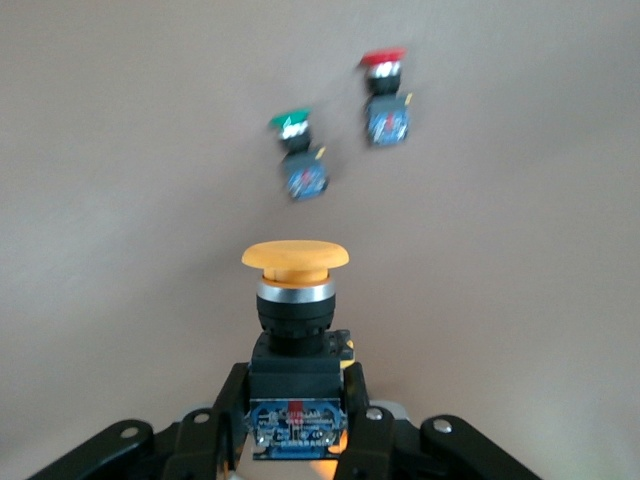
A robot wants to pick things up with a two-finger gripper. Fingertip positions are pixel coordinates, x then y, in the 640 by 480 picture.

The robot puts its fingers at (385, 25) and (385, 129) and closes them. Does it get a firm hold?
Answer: No

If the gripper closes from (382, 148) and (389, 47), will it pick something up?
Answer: Yes

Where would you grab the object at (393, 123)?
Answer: [[353, 103], [414, 96]]

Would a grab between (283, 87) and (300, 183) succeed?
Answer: No

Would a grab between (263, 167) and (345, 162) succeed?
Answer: Yes

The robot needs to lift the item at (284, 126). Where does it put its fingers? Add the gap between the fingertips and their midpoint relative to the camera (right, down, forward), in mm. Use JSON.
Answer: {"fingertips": [[272, 161], [333, 147]], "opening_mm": 61, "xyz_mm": [-19, -84, 375]}

